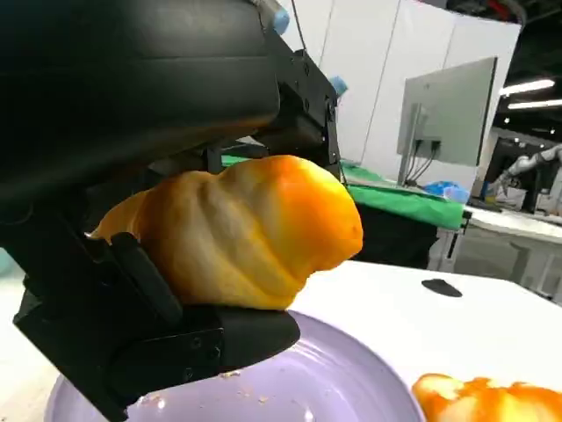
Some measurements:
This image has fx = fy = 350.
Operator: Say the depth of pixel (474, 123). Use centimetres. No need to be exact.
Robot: roughly 117 centimetres
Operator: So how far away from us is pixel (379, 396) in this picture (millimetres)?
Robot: roughly 224 millimetres
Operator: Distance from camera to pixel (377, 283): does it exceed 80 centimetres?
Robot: nope
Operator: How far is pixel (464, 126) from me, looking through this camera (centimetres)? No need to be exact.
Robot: roughly 122 centimetres
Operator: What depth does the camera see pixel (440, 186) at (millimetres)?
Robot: roughly 1260 millimetres
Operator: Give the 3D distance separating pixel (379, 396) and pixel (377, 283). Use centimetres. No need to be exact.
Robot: roughly 27 centimetres
